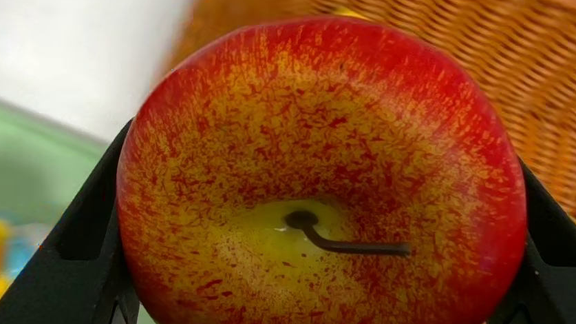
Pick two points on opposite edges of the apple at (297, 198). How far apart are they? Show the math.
Physical size ≈ 6.6 cm
Opposite edges: (116, 198), (525, 198)
Size in pixels = 525 - 116 = 409 px
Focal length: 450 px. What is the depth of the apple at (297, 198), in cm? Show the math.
Distance = focal length × physical size / size in pixels = 450 × 6.6 / 409 = 7.3 cm
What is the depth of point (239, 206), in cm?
7.2
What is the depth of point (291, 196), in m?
0.072
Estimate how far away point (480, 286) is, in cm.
6.8
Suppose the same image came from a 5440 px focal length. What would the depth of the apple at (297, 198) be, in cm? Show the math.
Distance = focal length × physical size / size in pixels = 5440 × 6.6 / 409 = 87.8 cm
